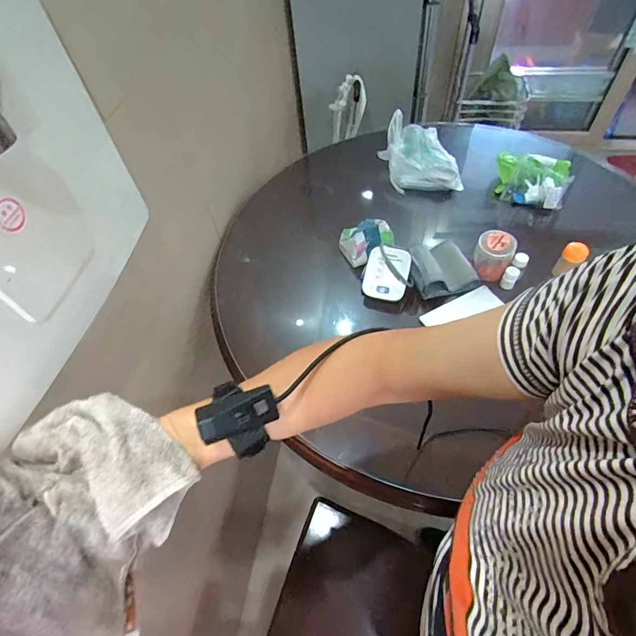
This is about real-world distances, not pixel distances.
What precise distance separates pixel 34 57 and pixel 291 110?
61.91 inches

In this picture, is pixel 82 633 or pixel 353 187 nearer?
pixel 82 633

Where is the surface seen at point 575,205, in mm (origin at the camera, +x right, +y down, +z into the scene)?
(719, -315, 1080)

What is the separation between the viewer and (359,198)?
4.247 ft

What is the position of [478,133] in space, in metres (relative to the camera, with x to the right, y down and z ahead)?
(0.559, -0.642, 1.347)

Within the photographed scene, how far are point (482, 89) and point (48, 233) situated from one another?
6.628ft

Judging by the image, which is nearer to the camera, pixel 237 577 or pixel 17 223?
pixel 17 223

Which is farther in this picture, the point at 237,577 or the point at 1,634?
the point at 237,577

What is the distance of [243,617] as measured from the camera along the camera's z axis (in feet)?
4.295

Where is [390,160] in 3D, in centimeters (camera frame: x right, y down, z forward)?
(22.4, -49.0, 120.0)

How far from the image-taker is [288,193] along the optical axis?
1327 millimetres

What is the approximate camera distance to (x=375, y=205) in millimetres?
1303

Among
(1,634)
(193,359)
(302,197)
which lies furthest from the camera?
(302,197)

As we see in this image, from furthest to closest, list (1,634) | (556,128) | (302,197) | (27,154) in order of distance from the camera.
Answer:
1. (556,128)
2. (302,197)
3. (27,154)
4. (1,634)

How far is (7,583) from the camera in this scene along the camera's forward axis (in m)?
0.286

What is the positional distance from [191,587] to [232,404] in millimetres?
1298

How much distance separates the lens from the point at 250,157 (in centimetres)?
191.2

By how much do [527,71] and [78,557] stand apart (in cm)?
275.2

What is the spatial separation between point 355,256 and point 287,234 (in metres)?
0.518

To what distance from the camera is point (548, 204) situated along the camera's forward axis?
108.9 cm

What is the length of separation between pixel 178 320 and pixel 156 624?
3.241 ft

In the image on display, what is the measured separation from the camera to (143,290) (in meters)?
0.862

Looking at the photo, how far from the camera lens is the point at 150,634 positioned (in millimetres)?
1172
